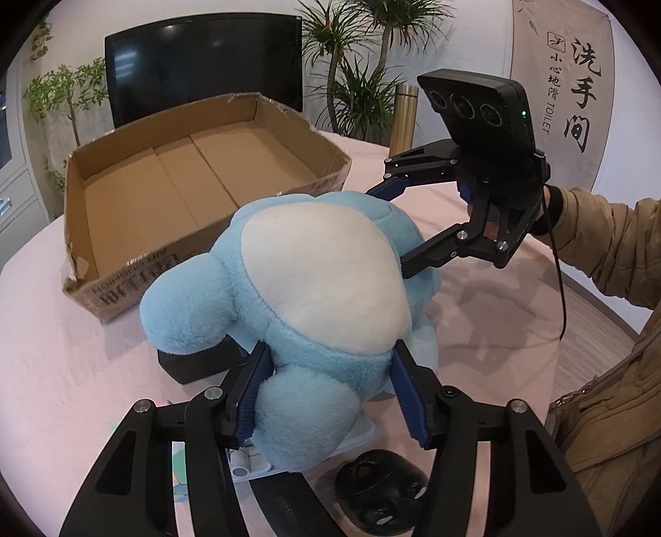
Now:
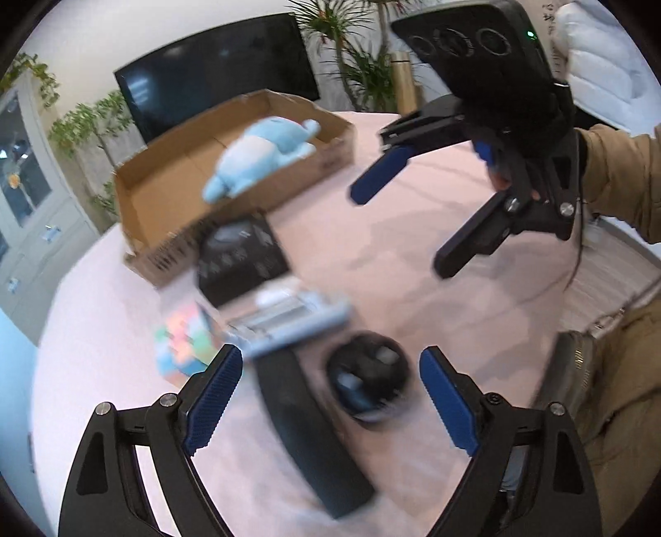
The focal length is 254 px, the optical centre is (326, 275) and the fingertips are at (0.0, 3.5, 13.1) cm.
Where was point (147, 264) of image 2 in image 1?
[90, 296]
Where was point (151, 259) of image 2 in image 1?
[96, 291]
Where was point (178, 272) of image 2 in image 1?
[127, 307]
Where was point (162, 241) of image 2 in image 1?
[111, 274]
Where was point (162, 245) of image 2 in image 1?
[111, 278]
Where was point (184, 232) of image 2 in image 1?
[138, 264]
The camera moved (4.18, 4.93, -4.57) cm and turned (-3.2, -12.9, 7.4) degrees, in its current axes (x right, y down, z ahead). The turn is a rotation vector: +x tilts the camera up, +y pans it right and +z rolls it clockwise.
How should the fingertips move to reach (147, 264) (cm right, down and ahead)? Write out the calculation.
Same point in image 1: (90, 296)
Lens distortion: too large to triangulate
Depth by eye ~ 25.4 cm
Right of the camera ~ -21.8 cm
Down from the camera ~ -1.3 cm
From the fingertips = (right, down, depth) - fingertips = (-21.8, -1.3, 25.4) - (0.0, 3.5, 13.1) = (-21.8, -4.8, 12.3) cm
Between the fingers? no
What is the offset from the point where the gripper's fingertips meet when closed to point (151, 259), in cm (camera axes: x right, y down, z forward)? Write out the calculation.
Same point in image 1: (96, 291)
Lens distortion: too large to triangulate
Depth by eye ~ 25.5 cm
Right of the camera ~ -21.2 cm
Down from the camera ~ -1.9 cm
From the fingertips = (right, down, depth) - fingertips = (-21.2, -1.9, 25.5) - (0.0, 3.5, 13.1) = (-21.2, -5.4, 12.4) cm
Between the fingers? no
